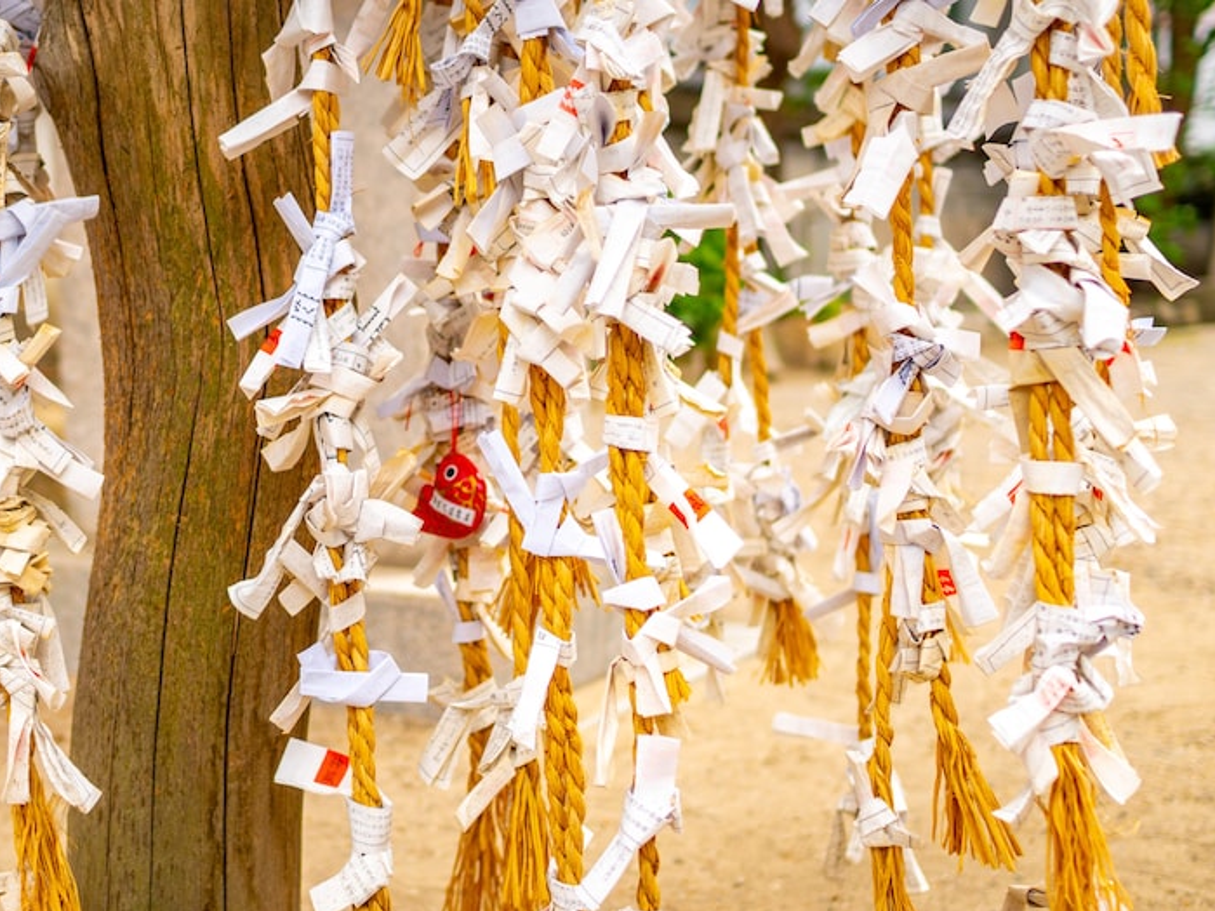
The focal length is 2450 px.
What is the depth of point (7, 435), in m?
1.876
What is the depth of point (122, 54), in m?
2.124
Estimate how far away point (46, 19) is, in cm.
216.2
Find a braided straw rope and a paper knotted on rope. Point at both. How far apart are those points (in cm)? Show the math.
Braided straw rope: at (522, 644), depth: about 192.9 cm
Paper knotted on rope: at (310, 272), depth: about 189.9 cm
Difference across the image: about 33.5 cm
Depth difference = 192.9 - 189.9 = 3.0 cm
Straight-line distance = sqrt(difference across the image^2 + depth difference^2) = sqrt(33.5^2 + 3.0^2) = 33.6 cm
